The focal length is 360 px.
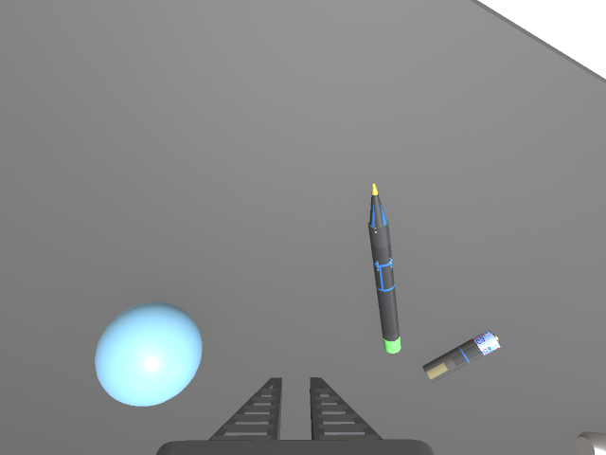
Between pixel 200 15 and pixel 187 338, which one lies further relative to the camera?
pixel 187 338

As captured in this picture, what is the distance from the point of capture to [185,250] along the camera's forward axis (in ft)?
0.525

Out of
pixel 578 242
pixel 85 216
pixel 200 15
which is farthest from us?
pixel 578 242

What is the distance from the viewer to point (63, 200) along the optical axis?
0.470 ft

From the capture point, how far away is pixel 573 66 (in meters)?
0.147

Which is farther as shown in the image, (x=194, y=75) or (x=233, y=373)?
(x=233, y=373)

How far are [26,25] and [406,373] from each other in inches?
9.43

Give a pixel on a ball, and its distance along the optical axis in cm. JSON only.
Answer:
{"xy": [148, 354], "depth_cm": 13.6}

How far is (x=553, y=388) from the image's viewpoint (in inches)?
9.56

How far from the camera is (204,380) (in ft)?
0.645

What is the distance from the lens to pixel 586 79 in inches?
5.90

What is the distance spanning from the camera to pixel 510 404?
244 millimetres

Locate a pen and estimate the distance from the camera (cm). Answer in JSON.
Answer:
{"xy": [383, 274], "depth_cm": 17.0}

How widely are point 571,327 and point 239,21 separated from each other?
0.812 ft

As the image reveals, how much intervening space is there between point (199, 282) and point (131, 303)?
34mm

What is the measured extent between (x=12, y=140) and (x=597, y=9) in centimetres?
106.0

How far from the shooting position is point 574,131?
16.0 centimetres

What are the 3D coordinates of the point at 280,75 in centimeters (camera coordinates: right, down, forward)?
(-0.8, -5.7, 13.3)

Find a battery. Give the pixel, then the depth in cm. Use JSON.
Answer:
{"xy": [461, 355], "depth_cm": 20.3}

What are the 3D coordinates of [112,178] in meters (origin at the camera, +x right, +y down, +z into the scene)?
(-0.076, -0.019, 0.142)
